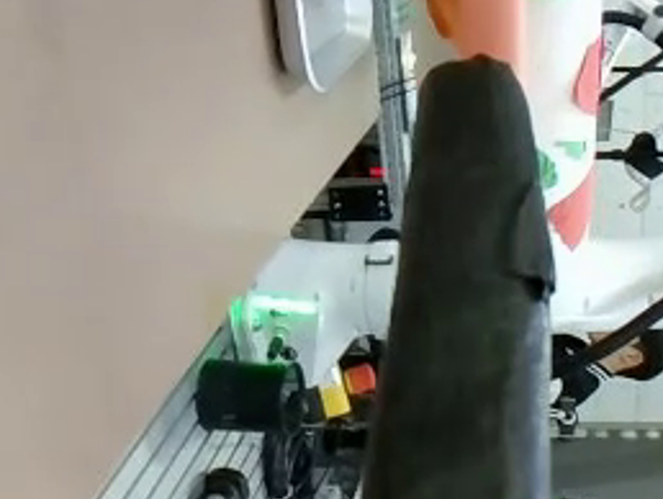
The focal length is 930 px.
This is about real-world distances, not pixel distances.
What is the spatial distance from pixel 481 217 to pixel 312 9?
0.823 metres

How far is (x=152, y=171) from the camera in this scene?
57.8 centimetres

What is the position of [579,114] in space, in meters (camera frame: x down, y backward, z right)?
(-0.028, -0.190, 0.052)

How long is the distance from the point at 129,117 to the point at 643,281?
0.638 metres

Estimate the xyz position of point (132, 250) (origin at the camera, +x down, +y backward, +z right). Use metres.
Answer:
(0.001, -0.549, -0.119)

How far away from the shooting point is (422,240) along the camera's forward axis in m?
0.115

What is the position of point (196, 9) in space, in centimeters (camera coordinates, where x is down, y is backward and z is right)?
(-16.7, -63.3, -9.5)

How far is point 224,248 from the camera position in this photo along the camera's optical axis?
0.696 m

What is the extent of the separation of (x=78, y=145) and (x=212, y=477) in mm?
587

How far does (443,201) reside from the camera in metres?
0.118

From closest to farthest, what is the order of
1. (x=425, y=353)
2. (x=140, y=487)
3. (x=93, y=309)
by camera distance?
1. (x=425, y=353)
2. (x=93, y=309)
3. (x=140, y=487)

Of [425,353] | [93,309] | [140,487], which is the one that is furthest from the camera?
[140,487]

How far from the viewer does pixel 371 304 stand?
1.096m

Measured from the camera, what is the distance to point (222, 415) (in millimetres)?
1003

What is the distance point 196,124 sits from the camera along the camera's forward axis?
2.100ft

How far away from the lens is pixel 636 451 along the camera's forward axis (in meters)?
4.328

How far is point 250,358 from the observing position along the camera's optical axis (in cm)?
107.0

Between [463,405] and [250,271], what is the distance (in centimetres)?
66.2

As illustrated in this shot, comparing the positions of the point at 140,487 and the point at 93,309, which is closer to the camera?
the point at 93,309

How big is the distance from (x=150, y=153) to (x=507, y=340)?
49.6 centimetres

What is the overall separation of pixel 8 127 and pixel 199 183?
0.233 m

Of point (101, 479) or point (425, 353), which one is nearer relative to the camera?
point (425, 353)
